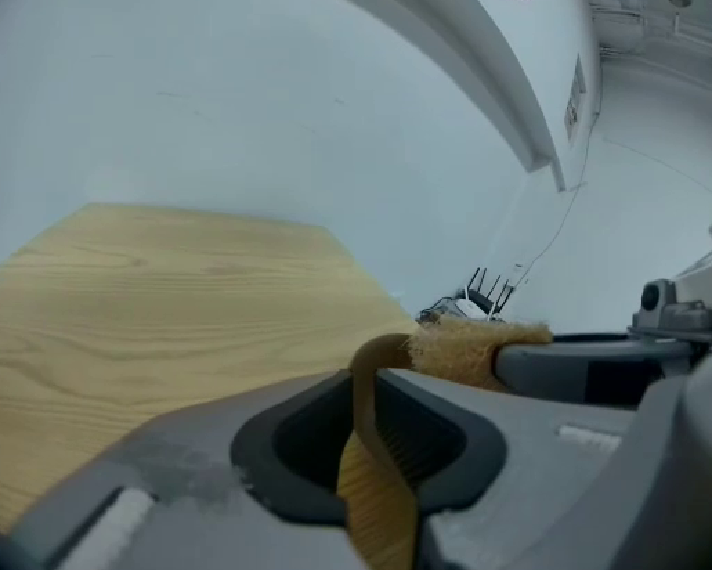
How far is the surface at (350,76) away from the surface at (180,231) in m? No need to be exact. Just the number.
0.47
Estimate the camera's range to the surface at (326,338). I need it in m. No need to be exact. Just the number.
0.21
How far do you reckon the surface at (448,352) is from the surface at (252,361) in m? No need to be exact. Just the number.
0.15
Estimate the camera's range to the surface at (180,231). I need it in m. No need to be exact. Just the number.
0.27
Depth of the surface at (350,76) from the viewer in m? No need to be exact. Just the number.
0.34
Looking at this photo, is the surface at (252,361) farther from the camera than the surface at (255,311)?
no
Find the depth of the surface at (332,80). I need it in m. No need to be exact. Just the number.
0.33
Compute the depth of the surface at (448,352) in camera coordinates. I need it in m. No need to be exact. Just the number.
0.13
